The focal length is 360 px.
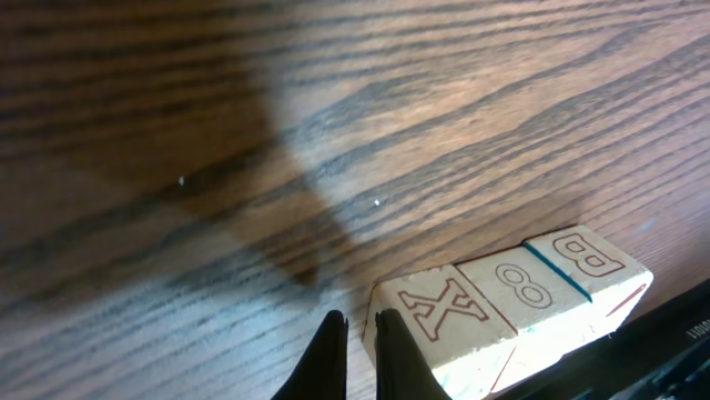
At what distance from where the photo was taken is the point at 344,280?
0.10m

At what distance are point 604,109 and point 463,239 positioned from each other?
0.06 meters

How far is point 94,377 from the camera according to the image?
83 millimetres

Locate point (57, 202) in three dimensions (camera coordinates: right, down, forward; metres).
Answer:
(-0.050, 0.000, 0.060)

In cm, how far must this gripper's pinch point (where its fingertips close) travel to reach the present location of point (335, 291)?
1.1

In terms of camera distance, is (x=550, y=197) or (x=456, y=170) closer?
(x=456, y=170)

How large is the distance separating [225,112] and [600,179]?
129 mm

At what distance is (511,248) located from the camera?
0.422 feet

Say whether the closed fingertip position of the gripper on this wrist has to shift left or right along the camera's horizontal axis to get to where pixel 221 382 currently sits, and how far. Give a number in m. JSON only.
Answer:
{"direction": "left", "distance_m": 0.038}

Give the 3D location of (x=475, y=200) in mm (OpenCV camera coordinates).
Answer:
(35, 0, 105)

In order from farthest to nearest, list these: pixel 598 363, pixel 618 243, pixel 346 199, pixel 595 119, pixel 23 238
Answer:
1. pixel 598 363
2. pixel 618 243
3. pixel 595 119
4. pixel 346 199
5. pixel 23 238

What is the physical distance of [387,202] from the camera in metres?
0.09

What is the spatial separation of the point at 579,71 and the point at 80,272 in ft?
0.41

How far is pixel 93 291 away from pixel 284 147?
0.05m

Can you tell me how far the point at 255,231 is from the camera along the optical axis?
0.08 m

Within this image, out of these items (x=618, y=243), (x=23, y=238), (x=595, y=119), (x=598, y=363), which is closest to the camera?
(x=23, y=238)

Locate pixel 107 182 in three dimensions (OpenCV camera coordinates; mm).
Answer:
(-43, -3, 62)

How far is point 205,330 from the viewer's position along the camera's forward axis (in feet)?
0.29

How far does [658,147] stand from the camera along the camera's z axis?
0.13 meters

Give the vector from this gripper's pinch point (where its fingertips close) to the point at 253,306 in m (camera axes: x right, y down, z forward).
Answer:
(-0.025, -0.007, -0.004)

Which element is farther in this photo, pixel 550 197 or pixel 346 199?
pixel 550 197

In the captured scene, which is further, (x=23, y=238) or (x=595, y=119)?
(x=595, y=119)

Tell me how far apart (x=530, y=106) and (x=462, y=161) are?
0.076 ft

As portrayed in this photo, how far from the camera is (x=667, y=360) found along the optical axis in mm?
218

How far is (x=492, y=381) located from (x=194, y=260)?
8.7 cm

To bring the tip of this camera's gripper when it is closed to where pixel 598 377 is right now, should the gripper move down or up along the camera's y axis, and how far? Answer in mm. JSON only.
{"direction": "down", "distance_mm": 72}

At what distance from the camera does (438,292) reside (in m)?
0.10
